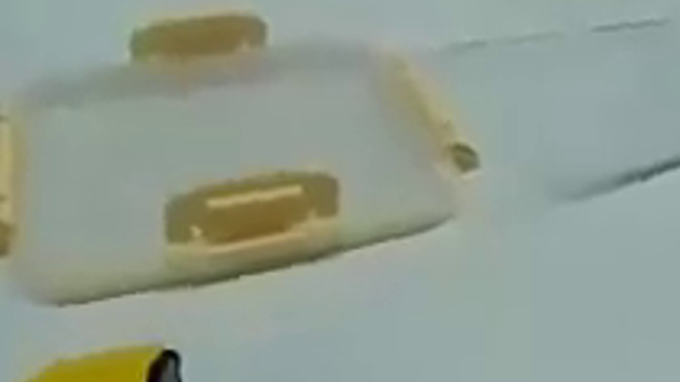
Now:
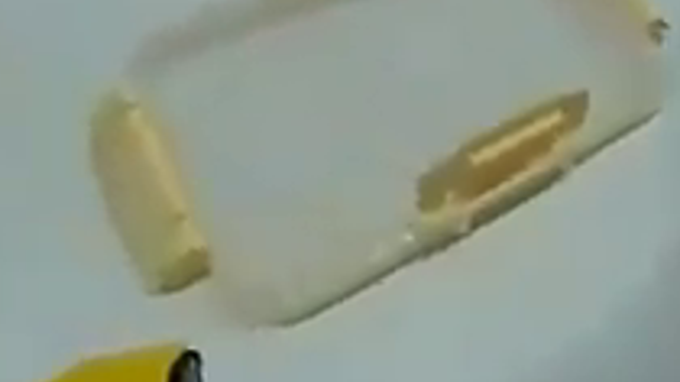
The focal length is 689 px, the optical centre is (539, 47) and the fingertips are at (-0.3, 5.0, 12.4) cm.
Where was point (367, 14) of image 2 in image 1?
[211, 102]
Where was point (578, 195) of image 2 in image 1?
[334, 271]
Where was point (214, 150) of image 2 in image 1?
[53, 170]
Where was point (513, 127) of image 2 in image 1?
[249, 187]
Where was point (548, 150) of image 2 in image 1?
[298, 222]
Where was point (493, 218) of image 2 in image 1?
[252, 273]
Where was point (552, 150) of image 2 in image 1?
[303, 224]
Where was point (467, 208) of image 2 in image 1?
[214, 251]
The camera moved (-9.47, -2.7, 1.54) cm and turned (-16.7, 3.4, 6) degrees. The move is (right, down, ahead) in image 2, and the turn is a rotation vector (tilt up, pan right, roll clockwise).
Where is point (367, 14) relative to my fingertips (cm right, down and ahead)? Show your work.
Same point in image 1: (211, 102)
Lens distortion: too large to triangulate
Estimated depth ≈ 24.8 cm
Right of the camera = (x − centre x) × depth ÷ focal length = (367 − 539) × 24.8 ÷ 689 = -6.2 cm
Down from the camera = (y − centre y) × depth ÷ focal length = (14 − 47) × 24.8 ÷ 689 = -1.2 cm
Offset = (right, down, depth) − fingertips = (-6.2, -1.2, 24.8) − (-0.3, 5.0, 12.4) = (-5.9, -6.2, 12.4) cm
Between the fingers? no
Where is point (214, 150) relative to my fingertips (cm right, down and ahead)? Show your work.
Same point in image 1: (53, 170)
Lens distortion: too large to triangulate
Estimated depth ≈ 19.6 cm
Right of the camera ≈ -10.2 cm
Down from the camera ≈ 3.2 cm
Offset = (right, down, depth) − fingertips = (-10.2, 3.2, 19.6) − (-0.3, 5.0, 12.4) = (-9.9, -1.8, 7.2) cm
Between the fingers? no
